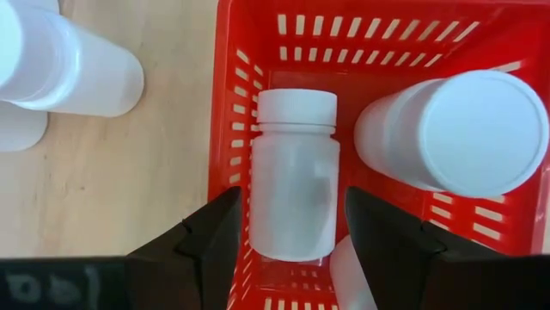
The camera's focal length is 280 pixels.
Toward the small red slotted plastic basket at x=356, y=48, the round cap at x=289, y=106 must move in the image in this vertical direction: up.
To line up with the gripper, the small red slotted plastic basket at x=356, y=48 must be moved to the left in this image.
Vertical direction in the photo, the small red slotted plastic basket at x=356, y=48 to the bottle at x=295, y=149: down.
